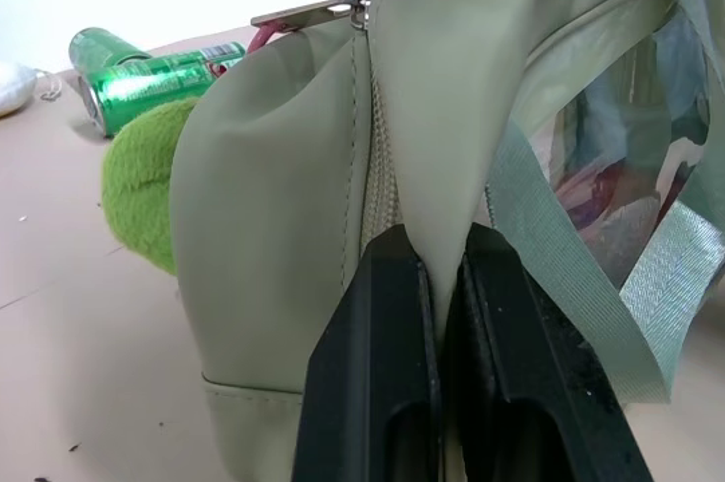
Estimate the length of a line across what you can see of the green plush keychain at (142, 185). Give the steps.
Actual size ≈ 3.6 cm
Edges: (134, 251), (153, 110)
Size in the image = √((153 − 134)² + (251 − 110)²) = 142 px
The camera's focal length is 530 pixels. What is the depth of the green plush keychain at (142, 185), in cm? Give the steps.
Depth = focal length × actual size ÷ size in the image = 530 × 3.6 ÷ 142 = 13.4 cm
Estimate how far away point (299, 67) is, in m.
0.12
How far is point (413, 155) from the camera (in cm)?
8.4
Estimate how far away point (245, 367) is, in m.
0.12
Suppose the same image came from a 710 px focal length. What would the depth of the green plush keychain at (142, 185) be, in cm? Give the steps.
Depth = focal length × actual size ÷ size in the image = 710 × 3.6 ÷ 142 = 18.0 cm
